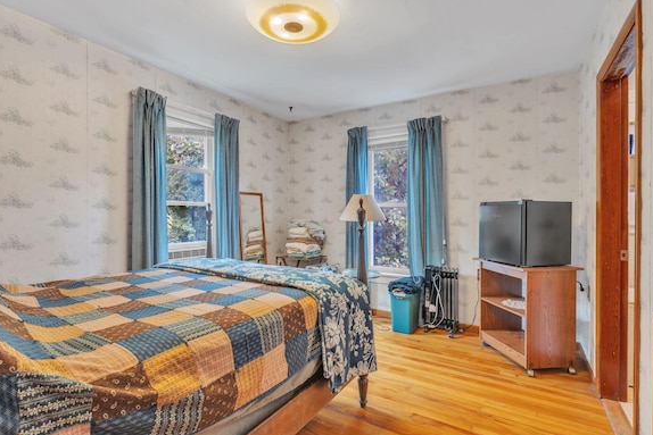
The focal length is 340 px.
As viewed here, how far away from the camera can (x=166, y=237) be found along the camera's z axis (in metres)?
3.02

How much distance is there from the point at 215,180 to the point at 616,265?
343 centimetres

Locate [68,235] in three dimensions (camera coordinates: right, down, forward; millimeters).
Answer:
(-1900, 135, 2502)

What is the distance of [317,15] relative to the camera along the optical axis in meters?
2.03

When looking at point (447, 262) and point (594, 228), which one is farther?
point (447, 262)

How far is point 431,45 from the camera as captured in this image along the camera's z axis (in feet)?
8.80

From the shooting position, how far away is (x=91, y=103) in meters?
2.64

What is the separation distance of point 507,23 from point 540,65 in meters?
0.92

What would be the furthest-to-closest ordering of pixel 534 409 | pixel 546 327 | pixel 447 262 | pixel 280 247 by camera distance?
pixel 280 247, pixel 447 262, pixel 546 327, pixel 534 409

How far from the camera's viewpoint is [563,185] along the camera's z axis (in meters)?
3.21

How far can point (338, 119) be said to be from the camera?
4438 millimetres

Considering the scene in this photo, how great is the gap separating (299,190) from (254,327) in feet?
11.5

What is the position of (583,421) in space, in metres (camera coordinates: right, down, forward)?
(1.50, 1.20, 2.00)

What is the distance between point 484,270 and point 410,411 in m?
1.61

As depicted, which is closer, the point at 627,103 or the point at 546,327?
the point at 627,103

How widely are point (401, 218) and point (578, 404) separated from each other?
2.38 m

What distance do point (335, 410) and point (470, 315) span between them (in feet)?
6.87

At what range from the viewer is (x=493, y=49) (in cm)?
276

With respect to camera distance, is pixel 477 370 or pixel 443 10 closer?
pixel 443 10

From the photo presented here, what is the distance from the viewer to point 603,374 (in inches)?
87.8

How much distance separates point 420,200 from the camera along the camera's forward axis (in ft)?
12.4

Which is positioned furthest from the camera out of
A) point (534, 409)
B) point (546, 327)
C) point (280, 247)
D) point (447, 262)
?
point (280, 247)

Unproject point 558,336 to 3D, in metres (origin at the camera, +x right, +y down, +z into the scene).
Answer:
(1.77, 0.91, 2.62)
